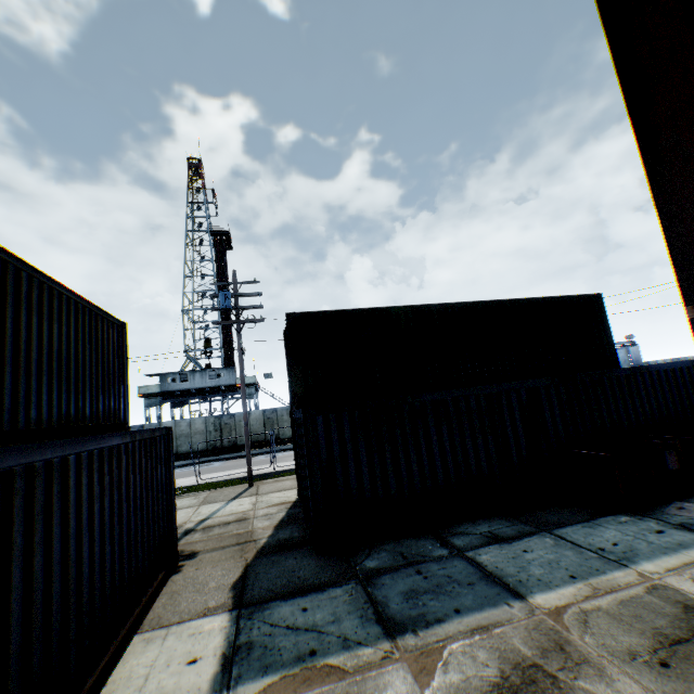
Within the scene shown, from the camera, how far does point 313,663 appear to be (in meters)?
4.18

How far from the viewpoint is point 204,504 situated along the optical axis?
1281 cm

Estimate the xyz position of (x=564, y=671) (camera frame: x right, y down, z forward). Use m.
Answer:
(2.26, 3.37, 3.61)

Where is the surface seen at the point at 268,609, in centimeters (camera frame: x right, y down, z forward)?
(-123, 412, 543)

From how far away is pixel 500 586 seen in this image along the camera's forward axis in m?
5.27

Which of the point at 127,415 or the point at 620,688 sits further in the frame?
the point at 127,415

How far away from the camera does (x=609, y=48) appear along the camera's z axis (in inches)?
59.0

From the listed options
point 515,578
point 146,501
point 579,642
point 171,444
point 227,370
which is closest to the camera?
point 579,642

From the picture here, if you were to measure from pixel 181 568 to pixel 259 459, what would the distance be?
18.5 m

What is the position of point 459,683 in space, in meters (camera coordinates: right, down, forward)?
(1.17, 3.52, 3.62)

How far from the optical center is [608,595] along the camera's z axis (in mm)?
4723

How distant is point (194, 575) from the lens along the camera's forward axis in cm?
700

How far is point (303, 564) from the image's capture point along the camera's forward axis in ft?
22.5

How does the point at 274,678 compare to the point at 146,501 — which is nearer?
the point at 274,678

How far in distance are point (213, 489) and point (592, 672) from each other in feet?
48.8

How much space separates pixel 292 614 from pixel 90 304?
7.56 meters

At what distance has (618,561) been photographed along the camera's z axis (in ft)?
18.2

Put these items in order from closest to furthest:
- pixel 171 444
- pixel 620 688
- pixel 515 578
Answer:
pixel 620 688, pixel 515 578, pixel 171 444

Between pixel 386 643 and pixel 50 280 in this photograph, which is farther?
pixel 50 280

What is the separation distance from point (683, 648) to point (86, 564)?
6.77 meters

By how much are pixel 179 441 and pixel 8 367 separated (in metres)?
27.2

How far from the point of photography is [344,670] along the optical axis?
13.1 ft

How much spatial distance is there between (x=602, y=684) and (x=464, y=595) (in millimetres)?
1939
